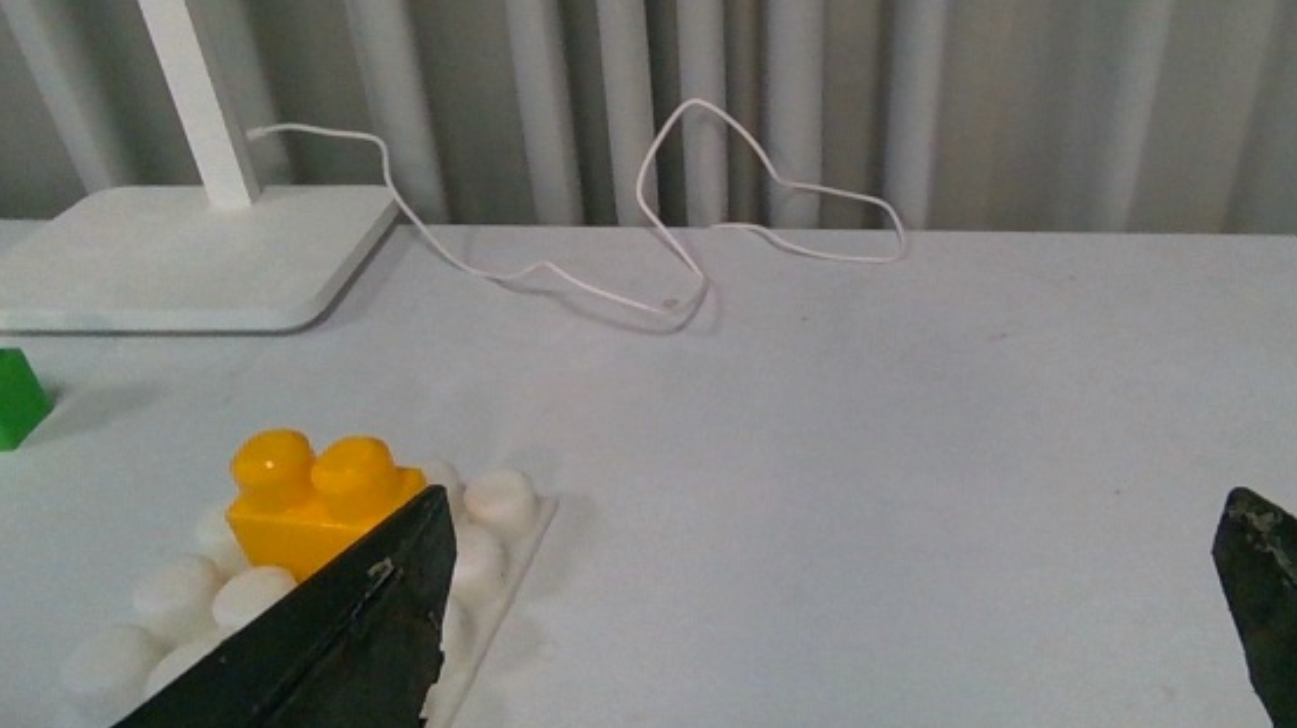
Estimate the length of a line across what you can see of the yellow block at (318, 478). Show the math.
Real span ≈ 5.8 cm
Opposite edges: (237, 539), (372, 438)
Span in the image = sqrt((372 - 237)^2 + (539 - 438)^2) = 169 px
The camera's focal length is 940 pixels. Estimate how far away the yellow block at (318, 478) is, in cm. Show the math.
Depth = focal length * real span / span in the image = 940 * 5.8 / 169 = 32.3 cm
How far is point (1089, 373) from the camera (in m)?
0.46
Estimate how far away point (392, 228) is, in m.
0.60
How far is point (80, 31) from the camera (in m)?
0.60
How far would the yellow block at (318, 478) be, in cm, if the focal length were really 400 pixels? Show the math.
Depth = focal length * real span / span in the image = 400 * 5.8 / 169 = 13.7 cm
